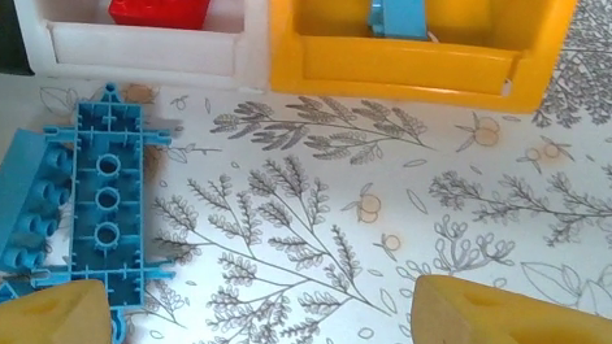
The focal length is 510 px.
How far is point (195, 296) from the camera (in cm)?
23.7
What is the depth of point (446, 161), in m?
0.246
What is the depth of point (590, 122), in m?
0.244
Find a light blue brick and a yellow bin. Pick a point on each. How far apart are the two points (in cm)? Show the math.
Light blue brick: at (396, 12), depth ≈ 23.8 cm
Yellow bin: at (500, 18), depth ≈ 25.0 cm
Gap across the image ≈ 5.5 cm
Depth gap = 25.0 − 23.8 = 1.2 cm
Total distance = √(gap across the image² + depth gap²) = √(5.5² + 1.2²) = 5.6 cm
